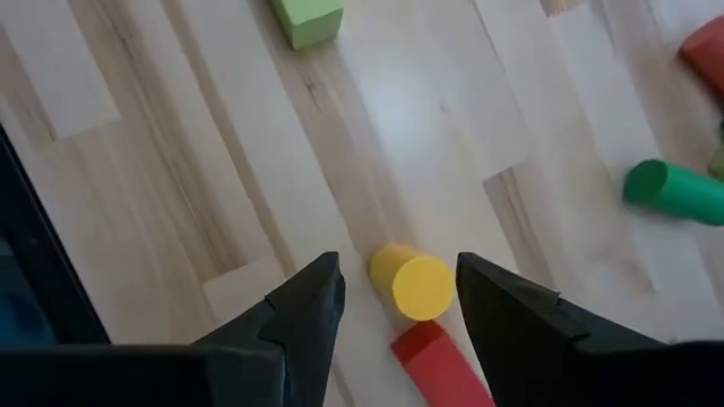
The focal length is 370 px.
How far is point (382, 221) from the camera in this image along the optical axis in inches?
8.60

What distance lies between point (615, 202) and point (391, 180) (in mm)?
156

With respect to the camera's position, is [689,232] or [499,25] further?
[689,232]

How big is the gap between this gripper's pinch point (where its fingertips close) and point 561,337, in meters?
0.055

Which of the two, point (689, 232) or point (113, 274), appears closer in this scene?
point (113, 274)

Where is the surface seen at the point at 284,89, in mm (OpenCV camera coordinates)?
(-48, -66, 209)

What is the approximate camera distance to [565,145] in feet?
0.787

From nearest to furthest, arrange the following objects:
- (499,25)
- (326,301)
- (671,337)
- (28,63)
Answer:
(326,301), (28,63), (499,25), (671,337)

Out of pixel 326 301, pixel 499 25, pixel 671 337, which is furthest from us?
pixel 671 337

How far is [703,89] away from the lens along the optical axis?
259 millimetres

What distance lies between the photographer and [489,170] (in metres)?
0.230

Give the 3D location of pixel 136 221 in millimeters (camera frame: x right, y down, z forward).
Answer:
(-124, 8, 195)

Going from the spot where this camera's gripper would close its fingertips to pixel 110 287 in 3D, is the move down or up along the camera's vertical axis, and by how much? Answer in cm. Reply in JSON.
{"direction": "down", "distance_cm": 2.5}

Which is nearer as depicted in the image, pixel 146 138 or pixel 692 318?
pixel 146 138

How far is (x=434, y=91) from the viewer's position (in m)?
0.225

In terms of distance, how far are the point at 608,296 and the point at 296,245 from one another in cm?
20.9

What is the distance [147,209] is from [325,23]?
13.8 cm

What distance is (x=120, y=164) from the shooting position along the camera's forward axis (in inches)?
7.61

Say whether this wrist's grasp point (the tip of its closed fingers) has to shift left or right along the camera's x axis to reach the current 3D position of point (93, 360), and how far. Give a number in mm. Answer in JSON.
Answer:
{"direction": "left", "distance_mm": 38}

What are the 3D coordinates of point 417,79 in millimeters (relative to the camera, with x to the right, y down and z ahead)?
(30, -76, 223)

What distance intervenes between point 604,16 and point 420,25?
0.131m

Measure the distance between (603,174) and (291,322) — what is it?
252 mm

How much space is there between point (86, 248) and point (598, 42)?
0.335 metres

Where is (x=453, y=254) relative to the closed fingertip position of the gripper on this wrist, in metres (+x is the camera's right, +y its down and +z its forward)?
(0.042, 0.012, 0.117)

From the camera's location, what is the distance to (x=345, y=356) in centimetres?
21.4

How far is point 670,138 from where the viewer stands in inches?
10.00

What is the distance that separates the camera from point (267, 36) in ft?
0.680
